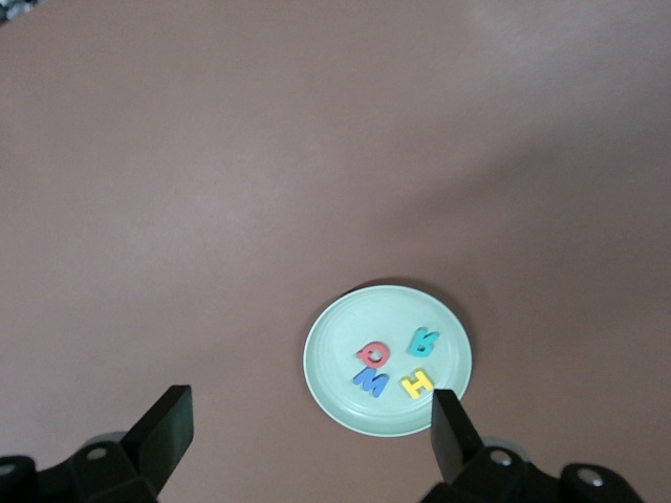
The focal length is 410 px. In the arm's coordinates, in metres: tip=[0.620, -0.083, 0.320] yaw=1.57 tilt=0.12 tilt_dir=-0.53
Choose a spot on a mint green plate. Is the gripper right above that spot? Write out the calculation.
Mint green plate: at (336, 367)
Where the gripper would land: (347, 254)
Error right in the picture ≈ -0.016 m
Error up in the picture ≈ -0.144 m
Picture right, in the arm's axes = (cos(yaw), sin(yaw)) = (cos(1.57), sin(1.57)) = (0.001, 1.000)
Picture up, in the arm's axes = (-sin(yaw), cos(yaw)) = (-1.000, 0.001)
Move = error right * picture right + error up * picture up = -0.016 * (0.001, 1.000) + (-0.144) * (-1.000, 0.001) = (0.144, -0.016) m
New position = tip + move = (0.620, -0.083) + (0.144, -0.016) = (0.764, -0.099) m
Length of the move = sqrt(0.144^2 + (-0.016)^2) = 0.145 m
Lined up (within 0.02 m)? 0.145 >= 0.02, so no
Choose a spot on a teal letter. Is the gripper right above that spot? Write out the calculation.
Teal letter: at (423, 342)
Where the gripper would land: (347, 254)
Error right in the picture ≈ 0.091 m
Error up in the picture ≈ -0.108 m
Picture right, in the arm's axes = (cos(yaw), sin(yaw)) = (cos(1.57), sin(1.57)) = (0.001, 1.000)
Picture up, in the arm's axes = (-sin(yaw), cos(yaw)) = (-1.000, 0.001)
Move = error right * picture right + error up * picture up = 0.091 * (0.001, 1.000) + (-0.108) * (-1.000, 0.001) = (0.108, 0.091) m
New position = tip + move = (0.620, -0.083) + (0.108, 0.091) = (0.728, 0.008) m
Length of the move = sqrt(0.108^2 + 0.091^2) = 0.141 m
Lined up (within 0.02 m)? 0.141 >= 0.02, so no
